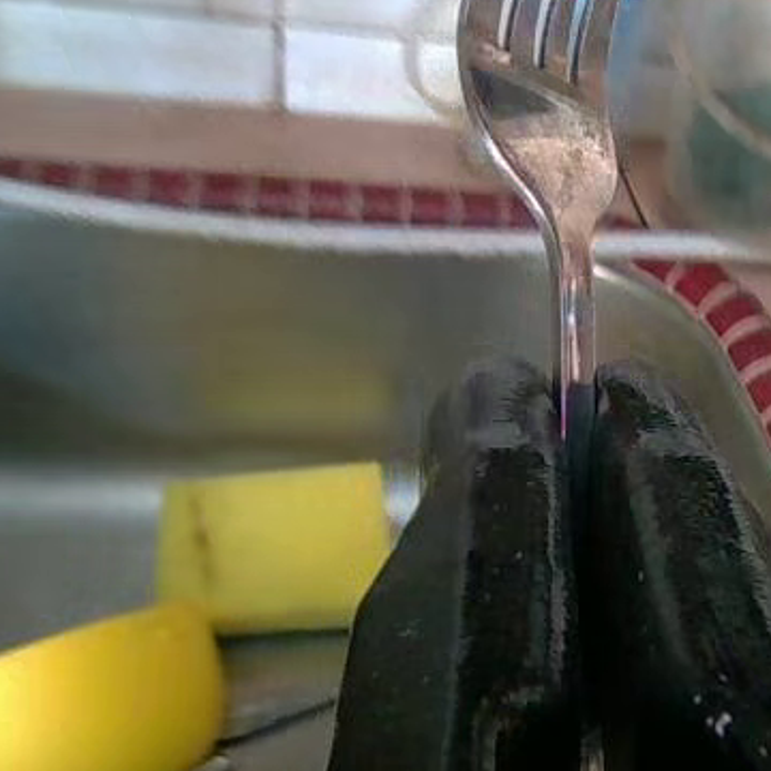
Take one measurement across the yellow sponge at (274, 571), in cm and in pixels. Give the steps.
Real size ≈ 6.5 cm
Opposite edges: (266, 473), (279, 631)
Size in pixels = √((279 − 266)² + (631 − 473)²) = 159 px
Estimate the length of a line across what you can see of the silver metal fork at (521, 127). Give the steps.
Real size ≈ 1.9 cm
Opposite edges: (471, 123), (612, 136)
Size in pixels = √((612 − 471)² + (136 − 123)²) = 142 px
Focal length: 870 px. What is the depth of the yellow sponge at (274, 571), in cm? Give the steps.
Distance from the camera = focal length × real size / size in pixels = 870 × 6.5 / 159 = 35.6 cm
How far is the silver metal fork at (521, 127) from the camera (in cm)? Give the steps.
Distance from the camera = focal length × real size / size in pixels = 870 × 1.9 / 142 = 11.6 cm
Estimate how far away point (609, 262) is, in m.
0.322
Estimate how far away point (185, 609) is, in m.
0.265
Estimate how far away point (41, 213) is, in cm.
29.8
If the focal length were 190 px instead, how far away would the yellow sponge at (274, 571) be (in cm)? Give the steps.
Distance from the camera = focal length × real size / size in pixels = 190 × 6.5 / 159 = 7.8 cm
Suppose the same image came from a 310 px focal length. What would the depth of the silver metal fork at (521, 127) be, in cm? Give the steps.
Distance from the camera = focal length × real size / size in pixels = 310 × 1.9 / 142 = 4.1 cm
